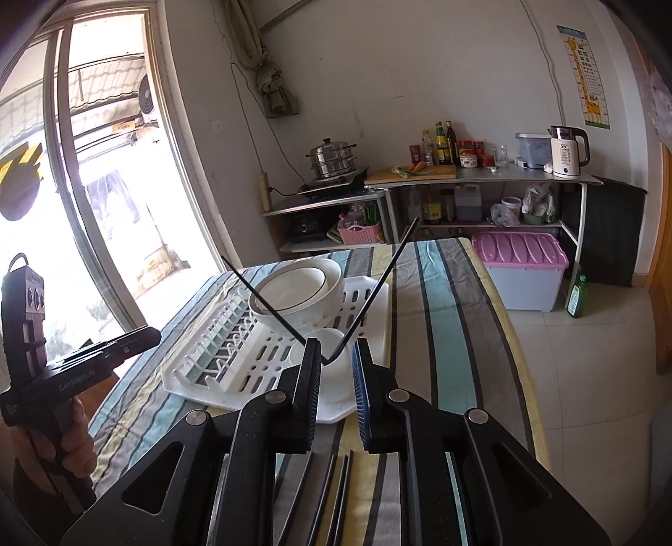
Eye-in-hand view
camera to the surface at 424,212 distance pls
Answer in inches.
55.4 inches.
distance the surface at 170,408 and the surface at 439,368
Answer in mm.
408 millimetres.
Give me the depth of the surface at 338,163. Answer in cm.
128.9 centimetres.
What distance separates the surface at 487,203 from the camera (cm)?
128.0 centimetres.
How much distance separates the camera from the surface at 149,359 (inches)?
17.9 inches.
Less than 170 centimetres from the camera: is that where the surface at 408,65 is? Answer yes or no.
Yes.
